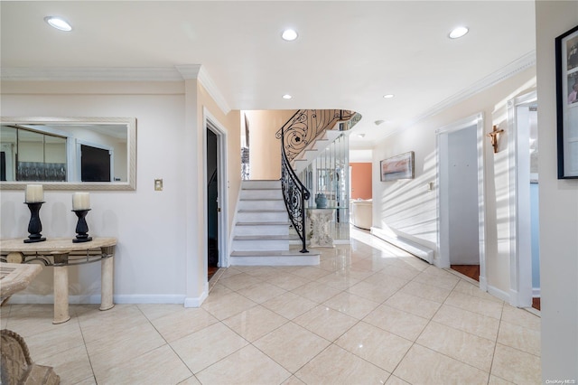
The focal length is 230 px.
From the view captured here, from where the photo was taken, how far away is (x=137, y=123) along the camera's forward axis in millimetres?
2566

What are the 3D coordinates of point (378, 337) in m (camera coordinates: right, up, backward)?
(0.76, -1.23, -1.95)

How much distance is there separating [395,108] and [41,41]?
4.33m

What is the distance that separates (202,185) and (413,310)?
2.67m

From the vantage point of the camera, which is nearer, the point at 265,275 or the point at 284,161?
the point at 265,275

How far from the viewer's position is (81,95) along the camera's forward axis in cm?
256

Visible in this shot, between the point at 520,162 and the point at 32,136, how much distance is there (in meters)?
5.29

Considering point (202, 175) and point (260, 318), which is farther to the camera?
point (202, 175)

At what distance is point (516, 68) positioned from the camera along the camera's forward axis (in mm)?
2408

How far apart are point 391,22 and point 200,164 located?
224 cm

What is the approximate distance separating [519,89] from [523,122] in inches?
13.9

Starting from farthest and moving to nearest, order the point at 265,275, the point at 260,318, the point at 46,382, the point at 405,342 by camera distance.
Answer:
the point at 265,275, the point at 260,318, the point at 405,342, the point at 46,382

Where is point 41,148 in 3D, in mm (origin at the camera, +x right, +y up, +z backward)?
(-2706, 480, -2512)

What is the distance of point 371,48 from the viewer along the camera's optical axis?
213 centimetres

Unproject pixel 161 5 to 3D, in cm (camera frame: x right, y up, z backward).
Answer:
(-91, 132, -162)

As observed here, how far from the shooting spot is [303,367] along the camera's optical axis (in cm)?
163

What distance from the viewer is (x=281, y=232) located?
14.1 feet

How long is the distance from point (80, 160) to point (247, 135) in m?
6.50

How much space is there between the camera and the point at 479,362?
5.42ft

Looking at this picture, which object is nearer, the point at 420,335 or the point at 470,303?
the point at 420,335

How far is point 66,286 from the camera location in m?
2.23

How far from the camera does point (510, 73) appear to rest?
8.16 ft

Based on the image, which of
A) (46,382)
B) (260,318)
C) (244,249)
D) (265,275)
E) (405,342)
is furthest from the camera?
(244,249)
